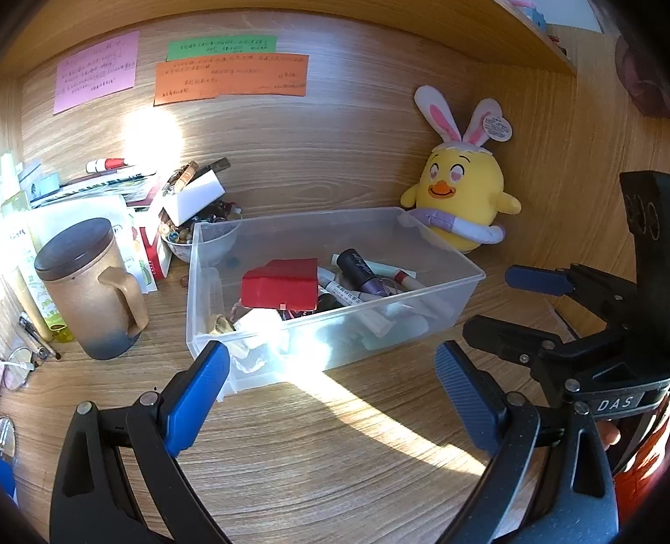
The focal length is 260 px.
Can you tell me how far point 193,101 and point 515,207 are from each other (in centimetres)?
45.2

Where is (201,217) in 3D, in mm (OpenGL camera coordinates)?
(-166, 68, -293)

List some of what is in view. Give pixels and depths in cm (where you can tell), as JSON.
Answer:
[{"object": "clear plastic bin", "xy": [461, 269]}, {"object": "purple tube", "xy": [360, 267], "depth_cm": 27.4}, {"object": "brown lidded mug", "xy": [88, 284]}, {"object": "yellow plush chick", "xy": [461, 198], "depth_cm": 33.3}, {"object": "red box", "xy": [281, 284], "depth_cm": 18.3}]

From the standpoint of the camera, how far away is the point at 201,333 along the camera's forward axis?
0.481ft

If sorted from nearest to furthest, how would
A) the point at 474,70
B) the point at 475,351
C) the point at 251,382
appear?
the point at 251,382 < the point at 475,351 < the point at 474,70

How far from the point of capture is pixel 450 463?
14.7 cm

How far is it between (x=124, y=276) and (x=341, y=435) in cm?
20.1

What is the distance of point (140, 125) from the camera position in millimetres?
236

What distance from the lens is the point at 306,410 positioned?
0.183m

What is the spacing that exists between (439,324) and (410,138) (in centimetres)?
31.8

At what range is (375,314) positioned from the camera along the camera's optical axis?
0.618ft

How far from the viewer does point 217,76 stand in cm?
24.5

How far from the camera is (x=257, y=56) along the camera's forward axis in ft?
0.808

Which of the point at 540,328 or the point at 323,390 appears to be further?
the point at 540,328

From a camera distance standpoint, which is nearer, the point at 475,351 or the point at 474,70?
the point at 475,351

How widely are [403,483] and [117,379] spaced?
0.253 metres

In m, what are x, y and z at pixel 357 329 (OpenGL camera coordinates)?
(0.017, -0.043, -0.192)

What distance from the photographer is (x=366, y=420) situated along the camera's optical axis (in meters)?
0.180
